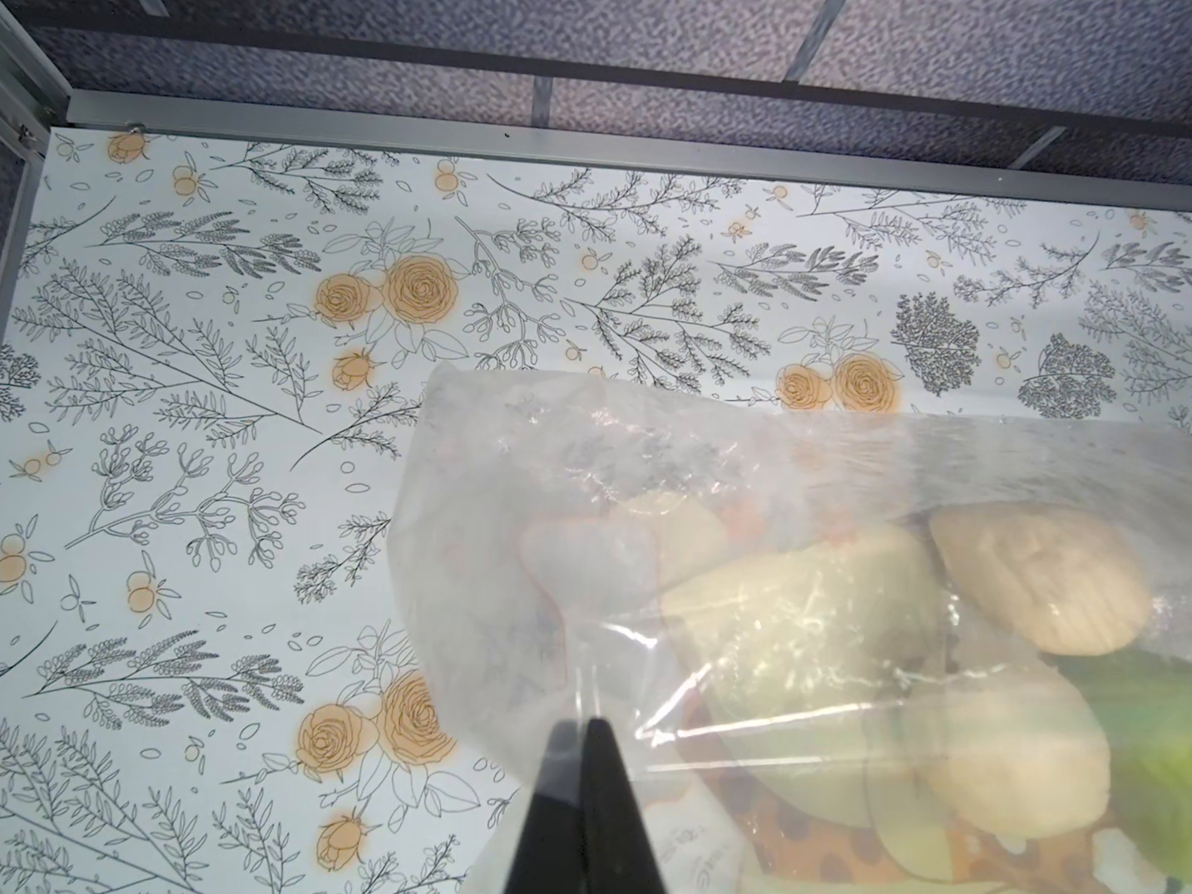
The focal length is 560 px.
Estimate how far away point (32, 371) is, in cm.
27.3
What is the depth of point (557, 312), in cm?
31.9
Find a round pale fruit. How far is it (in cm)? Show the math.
Pixel: (1043, 565)
Endpoints: (1040, 505), (1040, 648)
Size in pixels = 648 − 505 = 143 px
Real size ≈ 6.3 cm
Distance = focal length × real size ÷ size in pixels = 560 × 6.3 ÷ 143 = 24.7 cm
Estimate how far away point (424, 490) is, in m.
0.281
